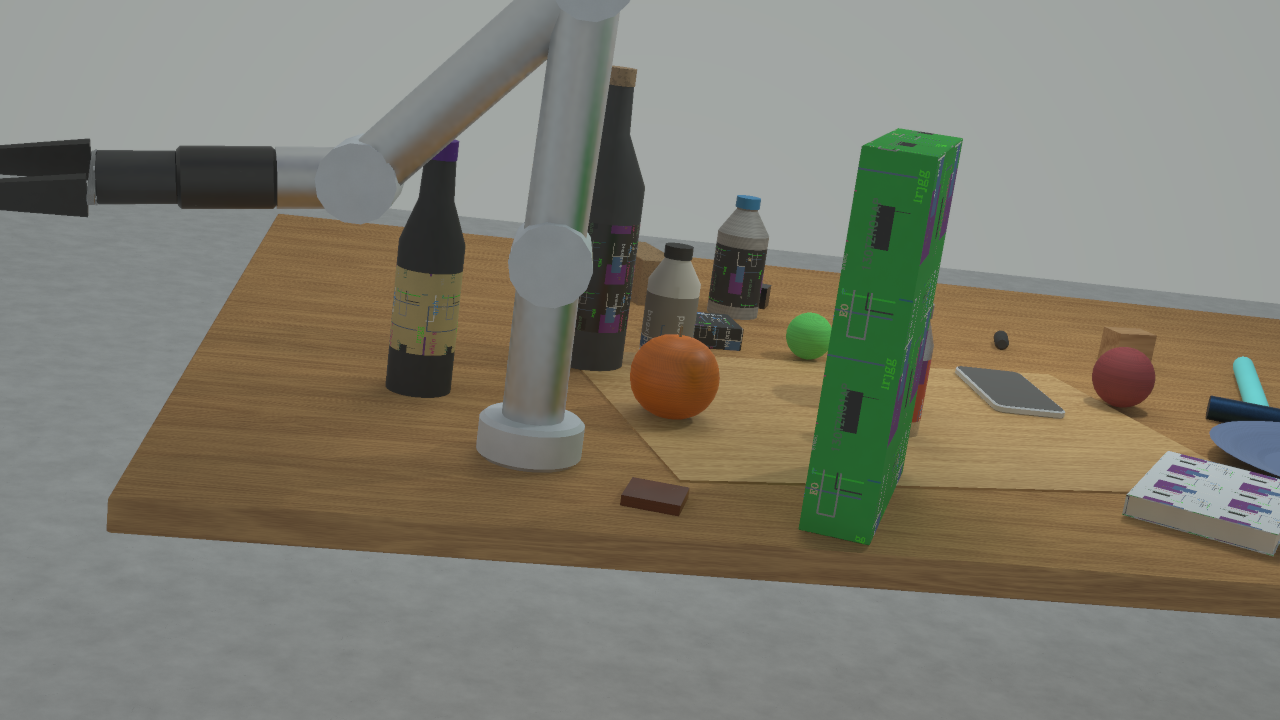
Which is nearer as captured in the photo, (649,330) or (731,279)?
(649,330)

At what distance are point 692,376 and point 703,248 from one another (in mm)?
4613

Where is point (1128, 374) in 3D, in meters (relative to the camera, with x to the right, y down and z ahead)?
(0.527, 0.016, 1.659)

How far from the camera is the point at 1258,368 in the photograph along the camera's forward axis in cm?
201.3

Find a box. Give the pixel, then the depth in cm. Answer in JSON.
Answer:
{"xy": [879, 331], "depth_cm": 112.8}

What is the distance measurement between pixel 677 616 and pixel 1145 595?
140.2 cm

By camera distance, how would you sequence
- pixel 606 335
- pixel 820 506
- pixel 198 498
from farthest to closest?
pixel 606 335
pixel 820 506
pixel 198 498

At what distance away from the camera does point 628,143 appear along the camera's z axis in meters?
1.522

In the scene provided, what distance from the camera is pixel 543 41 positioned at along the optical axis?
3.881 ft

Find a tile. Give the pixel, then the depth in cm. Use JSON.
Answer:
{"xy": [654, 496], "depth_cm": 118.9}

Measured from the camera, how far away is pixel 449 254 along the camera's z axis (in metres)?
1.366

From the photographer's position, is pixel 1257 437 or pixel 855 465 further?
pixel 1257 437

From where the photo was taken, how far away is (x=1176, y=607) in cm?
119.6

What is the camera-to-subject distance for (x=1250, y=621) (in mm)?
2849

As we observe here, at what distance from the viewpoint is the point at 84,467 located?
283.6 centimetres

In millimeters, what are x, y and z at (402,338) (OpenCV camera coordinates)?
(-214, -19, 1383)

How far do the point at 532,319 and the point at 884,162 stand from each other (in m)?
0.306

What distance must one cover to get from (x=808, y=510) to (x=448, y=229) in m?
0.424

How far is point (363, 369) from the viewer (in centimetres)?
145.8
